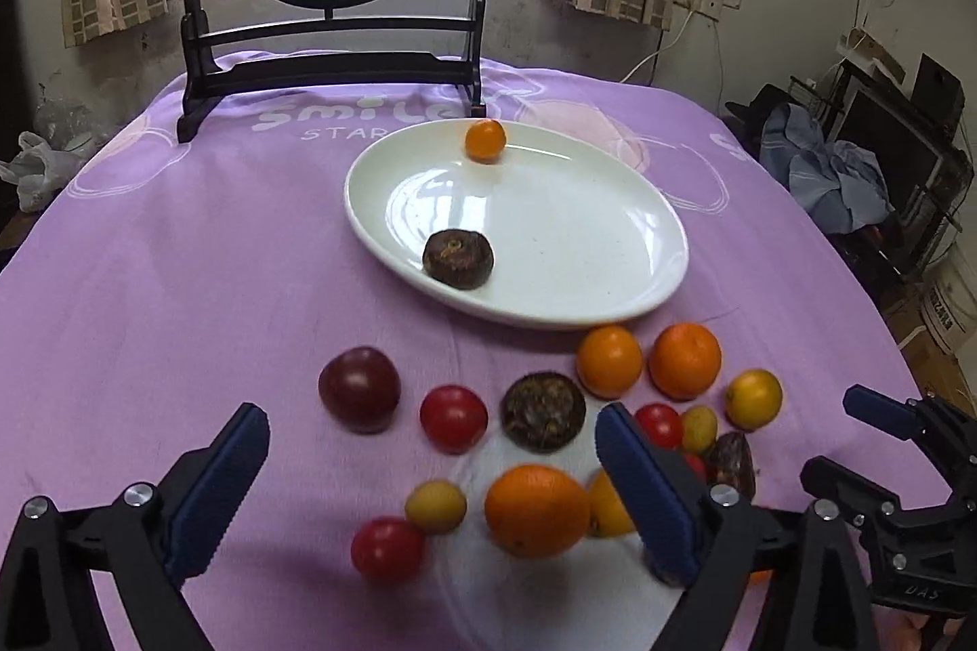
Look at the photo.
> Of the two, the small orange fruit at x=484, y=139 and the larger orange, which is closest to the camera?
The larger orange.
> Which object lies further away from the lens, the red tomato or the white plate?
The white plate.
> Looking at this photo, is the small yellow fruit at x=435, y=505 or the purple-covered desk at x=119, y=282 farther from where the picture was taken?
The purple-covered desk.
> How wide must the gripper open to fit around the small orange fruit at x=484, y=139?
3.9 cm.
